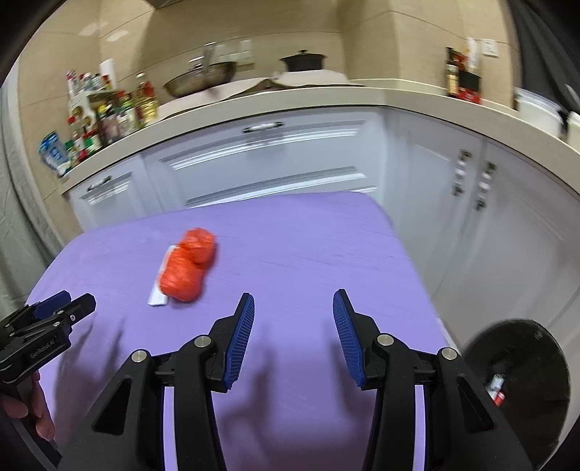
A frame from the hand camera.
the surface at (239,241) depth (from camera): 28 centimetres
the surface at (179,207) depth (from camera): 69 centimetres
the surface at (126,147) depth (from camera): 50 centimetres
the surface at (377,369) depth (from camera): 7 centimetres
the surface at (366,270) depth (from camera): 22 centimetres
